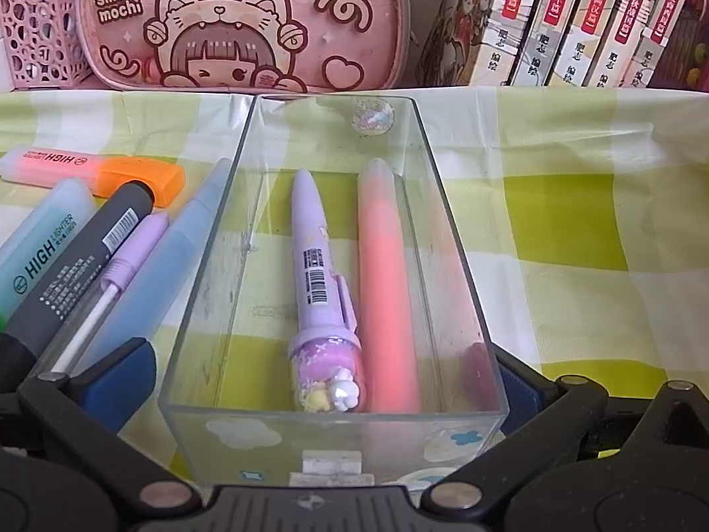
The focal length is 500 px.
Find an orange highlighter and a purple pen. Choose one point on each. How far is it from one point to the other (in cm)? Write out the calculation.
Orange highlighter: pixel (385, 319), depth: about 15.0 cm
Purple pen: pixel (326, 349), depth: about 13.6 cm
Gap in the image plane: about 2.0 cm
Depth gap = 15.0 - 13.6 = 1.4 cm
Distance = sqrt(gap in the image plane^2 + depth gap^2) = sqrt(2.0^2 + 1.4^2) = 2.4 cm
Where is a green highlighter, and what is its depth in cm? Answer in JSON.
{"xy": [6, 280], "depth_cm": 16.2}
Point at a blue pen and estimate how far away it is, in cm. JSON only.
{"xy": [138, 313], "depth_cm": 16.1}
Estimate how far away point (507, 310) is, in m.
0.17
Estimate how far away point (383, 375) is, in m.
0.13
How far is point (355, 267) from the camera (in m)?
0.19
